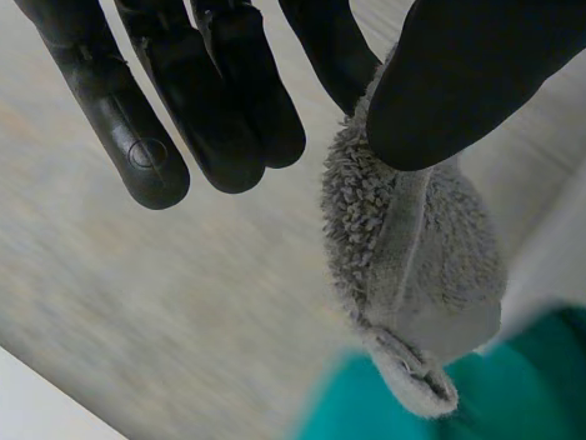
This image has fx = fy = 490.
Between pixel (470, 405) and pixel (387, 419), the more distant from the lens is pixel (470, 405).
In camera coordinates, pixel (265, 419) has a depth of 59.2 centimetres.
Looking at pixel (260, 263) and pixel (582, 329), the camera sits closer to pixel (582, 329).
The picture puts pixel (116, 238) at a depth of 57.5 centimetres.
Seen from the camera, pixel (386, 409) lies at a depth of 26.0 centimetres.
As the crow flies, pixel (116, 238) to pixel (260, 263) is 17.2 centimetres.
